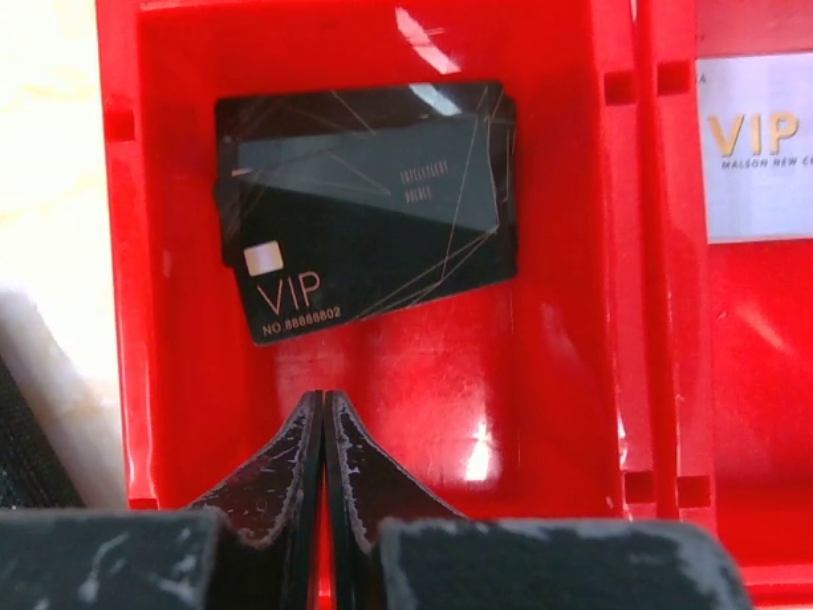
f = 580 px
Which side of the silver VIP card near (x=801, y=109) needs a block so the black VIP card near (x=365, y=188) can't slide sideways into it, right or left, from the camera's view?
Left.
Which way does the black VIP card near (x=365, y=188) slide in the picture if it's pulled away from the silver VIP card near (x=801, y=109), left or right?
Left.
